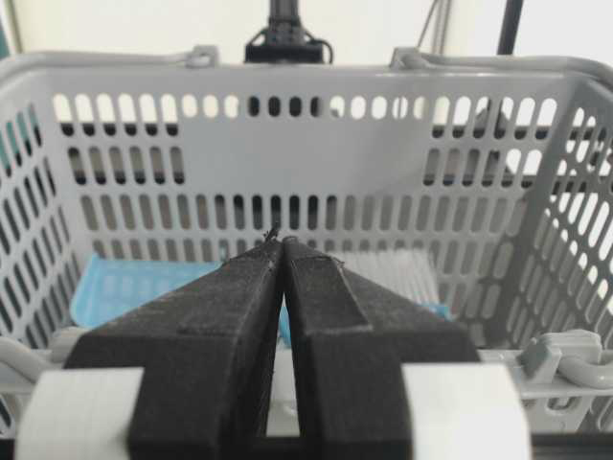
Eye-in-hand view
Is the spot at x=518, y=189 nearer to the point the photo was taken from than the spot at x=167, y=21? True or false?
true

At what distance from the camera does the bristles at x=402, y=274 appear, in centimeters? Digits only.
50.9

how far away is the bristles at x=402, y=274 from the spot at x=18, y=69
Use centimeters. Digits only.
33.4

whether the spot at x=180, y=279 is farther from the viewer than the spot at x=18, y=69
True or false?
true

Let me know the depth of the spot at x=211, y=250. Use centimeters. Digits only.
55.1

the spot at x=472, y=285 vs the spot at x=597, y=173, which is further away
spot at x=472, y=285

